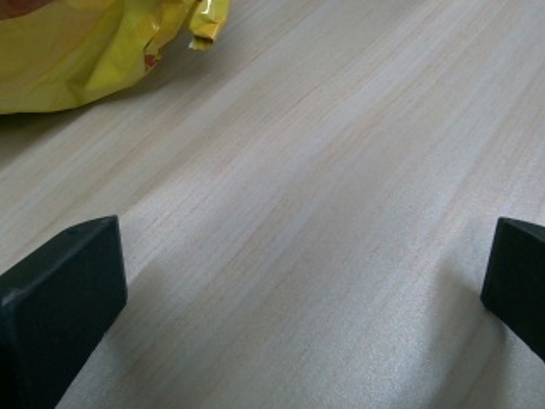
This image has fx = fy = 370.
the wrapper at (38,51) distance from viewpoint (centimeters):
9
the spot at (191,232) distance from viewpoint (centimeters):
11
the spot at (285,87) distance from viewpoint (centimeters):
13
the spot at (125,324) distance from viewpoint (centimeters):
10
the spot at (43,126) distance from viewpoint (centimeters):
12
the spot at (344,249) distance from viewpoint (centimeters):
11
